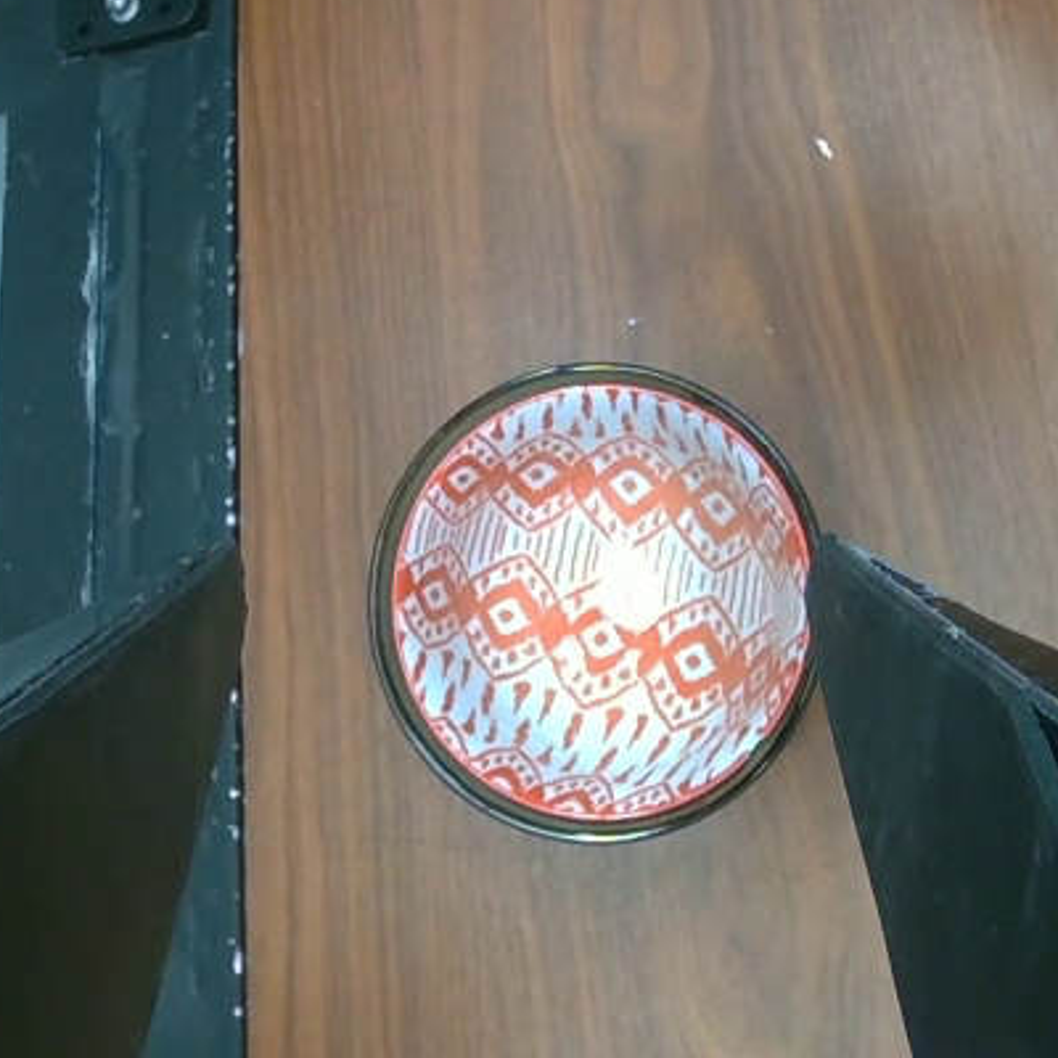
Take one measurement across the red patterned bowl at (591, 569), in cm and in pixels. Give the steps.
Physical size ≈ 12.8 cm
Edge pixels: (583, 839), (600, 366)
Apparent size = √((600 − 583)² + (839 − 366)²) = 473 px
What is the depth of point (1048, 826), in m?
0.080
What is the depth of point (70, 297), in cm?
42.8
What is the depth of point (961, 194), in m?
0.341
